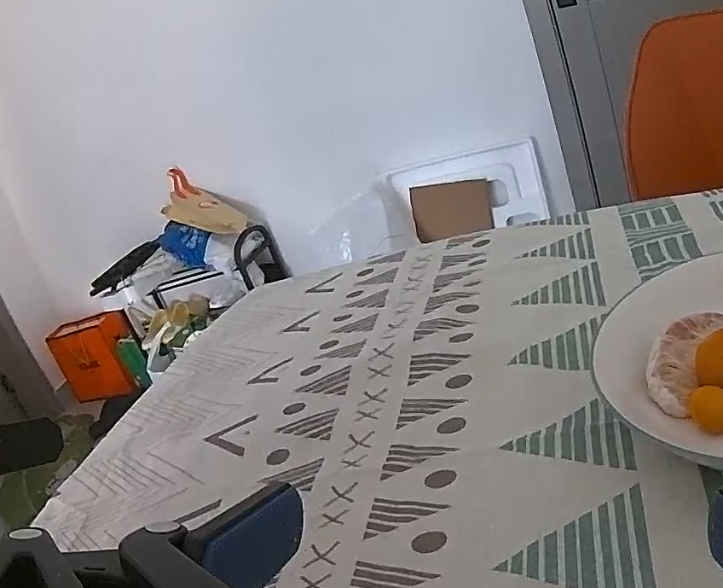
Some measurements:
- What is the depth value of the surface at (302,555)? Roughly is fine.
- 33 cm
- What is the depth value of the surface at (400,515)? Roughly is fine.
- 33 cm
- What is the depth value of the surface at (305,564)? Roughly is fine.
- 32 cm
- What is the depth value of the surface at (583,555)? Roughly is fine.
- 26 cm
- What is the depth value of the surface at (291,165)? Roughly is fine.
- 203 cm
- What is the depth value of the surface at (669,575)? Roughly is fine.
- 23 cm
